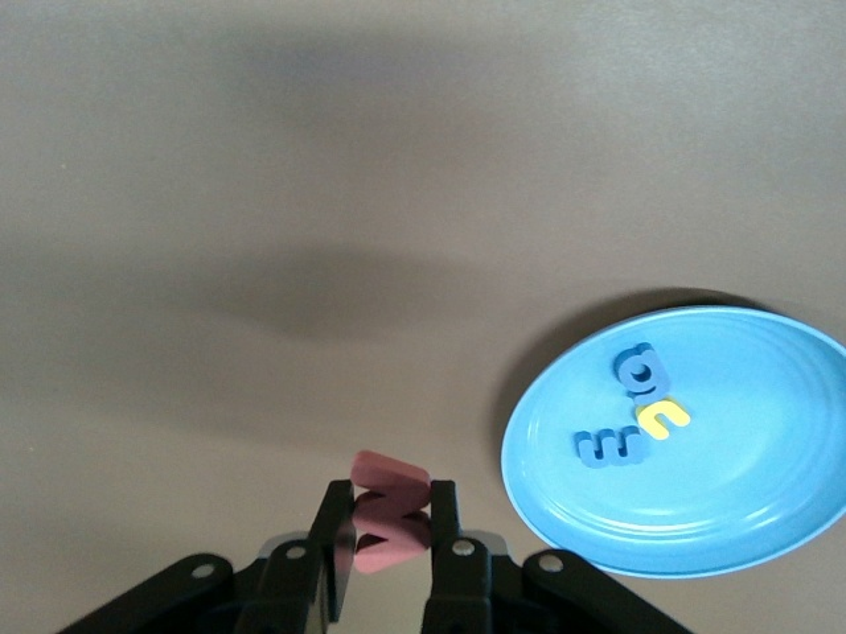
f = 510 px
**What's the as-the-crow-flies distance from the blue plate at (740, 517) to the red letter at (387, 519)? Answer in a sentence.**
The distance from the blue plate to the red letter is 11 inches.

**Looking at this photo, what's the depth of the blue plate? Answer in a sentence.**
Measured from the camera, the blue plate is 12 inches away.

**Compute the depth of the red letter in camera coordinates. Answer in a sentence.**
The image puts the red letter at a depth of 6 inches.

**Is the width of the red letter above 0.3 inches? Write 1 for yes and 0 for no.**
1

